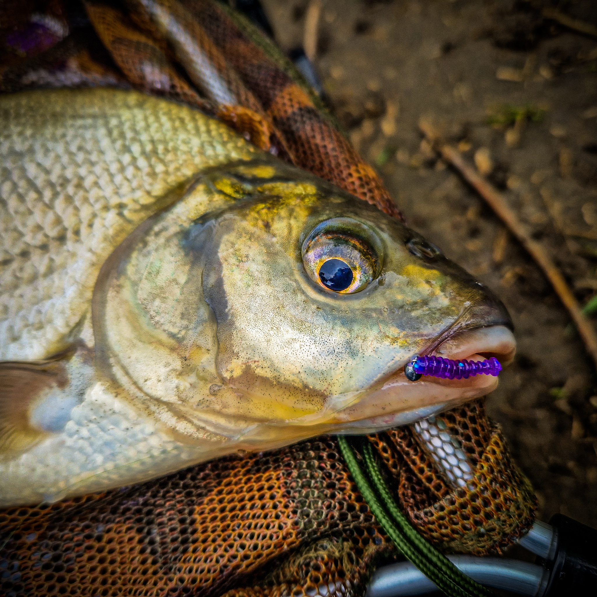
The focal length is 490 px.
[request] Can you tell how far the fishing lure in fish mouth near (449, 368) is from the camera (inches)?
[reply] Approximately 5.2 inches.
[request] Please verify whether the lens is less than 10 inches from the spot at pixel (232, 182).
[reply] Yes.
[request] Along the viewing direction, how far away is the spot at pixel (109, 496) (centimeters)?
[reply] Approximately 16.7 centimeters.
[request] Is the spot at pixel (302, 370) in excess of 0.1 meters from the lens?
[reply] Yes.
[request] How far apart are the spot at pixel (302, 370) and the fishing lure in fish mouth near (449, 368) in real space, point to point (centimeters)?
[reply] Approximately 3.9 centimeters.
